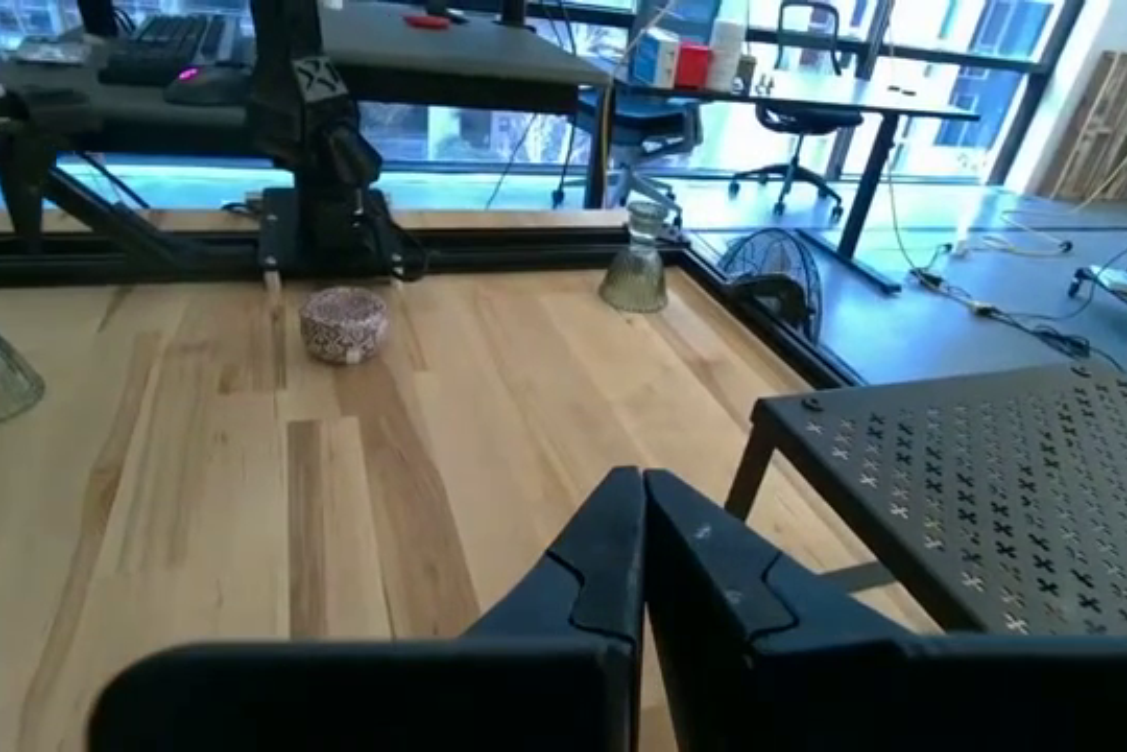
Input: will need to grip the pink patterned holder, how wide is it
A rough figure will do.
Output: 61 mm.
